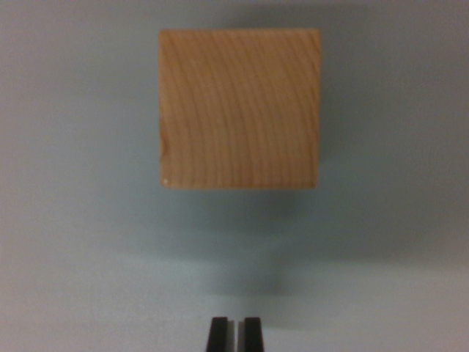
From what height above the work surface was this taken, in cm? 16.7 cm.
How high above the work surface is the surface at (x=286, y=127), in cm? 4.4 cm.
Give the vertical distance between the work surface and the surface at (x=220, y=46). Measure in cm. 4.4 cm.
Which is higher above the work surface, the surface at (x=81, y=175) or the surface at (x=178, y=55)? The surface at (x=178, y=55).
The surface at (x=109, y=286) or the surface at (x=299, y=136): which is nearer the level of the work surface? The surface at (x=109, y=286).
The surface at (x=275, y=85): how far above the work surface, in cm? 4.4 cm.
